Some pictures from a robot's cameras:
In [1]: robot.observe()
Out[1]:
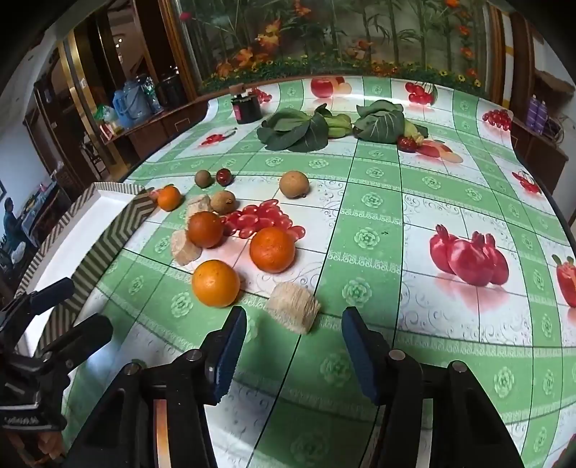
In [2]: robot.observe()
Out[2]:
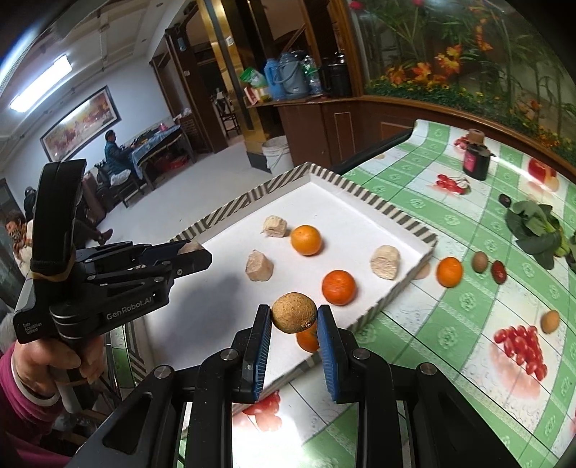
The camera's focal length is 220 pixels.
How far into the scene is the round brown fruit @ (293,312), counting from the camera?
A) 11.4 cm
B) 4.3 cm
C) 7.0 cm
A)

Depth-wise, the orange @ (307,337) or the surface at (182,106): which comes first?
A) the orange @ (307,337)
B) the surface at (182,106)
A)

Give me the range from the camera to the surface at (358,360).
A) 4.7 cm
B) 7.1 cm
B)

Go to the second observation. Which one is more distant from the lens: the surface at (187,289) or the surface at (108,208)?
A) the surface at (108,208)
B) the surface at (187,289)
A)

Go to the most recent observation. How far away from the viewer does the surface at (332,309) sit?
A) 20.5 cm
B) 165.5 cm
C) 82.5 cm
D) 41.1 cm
A)

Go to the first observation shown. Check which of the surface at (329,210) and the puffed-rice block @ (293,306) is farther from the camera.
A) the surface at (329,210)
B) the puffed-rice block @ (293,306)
A)

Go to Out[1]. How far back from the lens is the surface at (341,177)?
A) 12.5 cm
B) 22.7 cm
B)

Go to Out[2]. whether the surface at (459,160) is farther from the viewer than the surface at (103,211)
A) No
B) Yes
A)

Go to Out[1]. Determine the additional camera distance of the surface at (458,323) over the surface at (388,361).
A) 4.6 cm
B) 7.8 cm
A)

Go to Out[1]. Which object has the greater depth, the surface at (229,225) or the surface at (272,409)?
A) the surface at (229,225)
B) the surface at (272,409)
A)

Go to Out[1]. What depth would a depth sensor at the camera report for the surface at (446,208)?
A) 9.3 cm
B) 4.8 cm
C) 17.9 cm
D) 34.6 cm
C)

